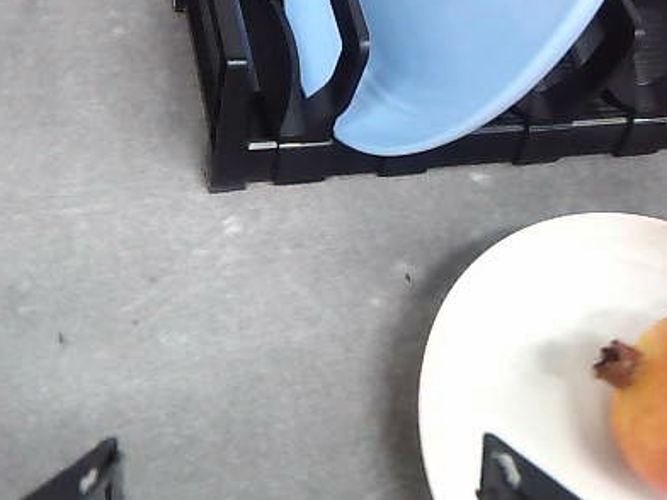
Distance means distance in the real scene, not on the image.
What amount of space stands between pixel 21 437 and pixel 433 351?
0.506 ft

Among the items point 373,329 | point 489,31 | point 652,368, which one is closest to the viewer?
point 652,368

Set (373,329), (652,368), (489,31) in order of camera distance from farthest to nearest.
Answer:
(373,329), (489,31), (652,368)

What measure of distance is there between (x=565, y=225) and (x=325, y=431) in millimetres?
139

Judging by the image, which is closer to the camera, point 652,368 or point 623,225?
point 652,368

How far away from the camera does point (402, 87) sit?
33.8 cm

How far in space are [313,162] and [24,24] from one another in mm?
154

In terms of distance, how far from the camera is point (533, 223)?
14.60 inches

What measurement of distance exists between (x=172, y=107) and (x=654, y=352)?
22.9cm

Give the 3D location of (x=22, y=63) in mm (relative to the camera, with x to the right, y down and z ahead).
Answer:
(-142, -85, 353)

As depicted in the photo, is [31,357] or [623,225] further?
[623,225]

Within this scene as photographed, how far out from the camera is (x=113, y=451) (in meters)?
0.118

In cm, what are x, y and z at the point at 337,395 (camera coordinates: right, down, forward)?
(0.2, 5.8, 30.6)

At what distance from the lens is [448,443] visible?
29.0 centimetres

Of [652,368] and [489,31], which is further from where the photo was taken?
[489,31]

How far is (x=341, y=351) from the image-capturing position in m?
0.316

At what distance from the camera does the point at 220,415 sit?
291 mm

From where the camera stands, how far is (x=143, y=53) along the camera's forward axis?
1.217ft

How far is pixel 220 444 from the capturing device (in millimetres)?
286

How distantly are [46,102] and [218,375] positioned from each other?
149 mm

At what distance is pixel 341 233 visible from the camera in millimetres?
345

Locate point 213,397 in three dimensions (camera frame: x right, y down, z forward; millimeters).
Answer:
(-46, 57, 294)

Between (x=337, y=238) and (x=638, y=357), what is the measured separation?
0.131 metres
